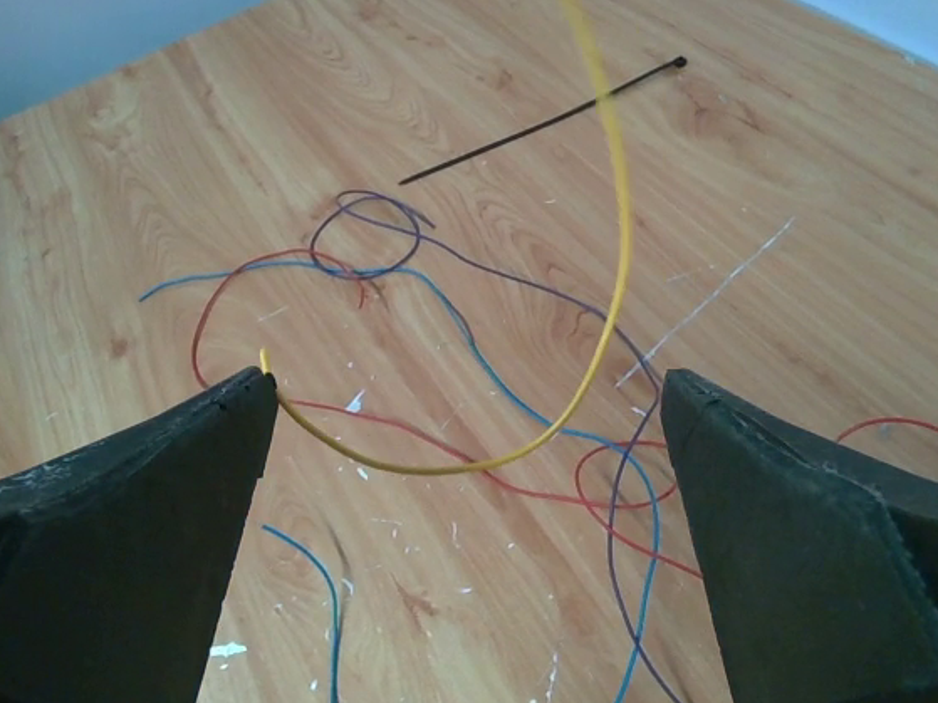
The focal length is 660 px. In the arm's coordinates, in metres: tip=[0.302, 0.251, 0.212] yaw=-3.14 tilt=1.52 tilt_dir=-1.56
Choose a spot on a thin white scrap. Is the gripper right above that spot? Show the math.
Thin white scrap: at (789, 222)
Spot straight below the gripper: (509, 595)
Gap right in the picture: about 0.184 m
Gap up in the picture: about 0.214 m
Picture right, in the arm's axes = (cos(yaw), sin(yaw)) = (cos(-3.14), sin(-3.14)) = (-1.000, -0.002)
Picture up, in the arm's axes = (-sin(yaw), cos(yaw)) = (0.002, -1.000)
Move = gap right * picture right + gap up * picture up = 0.184 * (-1.000, -0.002) + 0.214 * (0.002, -1.000) = (-0.184, -0.214) m
Goal = tip + move = (0.302, 0.251) + (-0.184, -0.214) = (0.118, 0.037) m
Length of the move = sqrt((-0.184)^2 + (-0.214)^2) = 0.282 m
Lined up (within 0.02 m)? 0.282 >= 0.02, so no
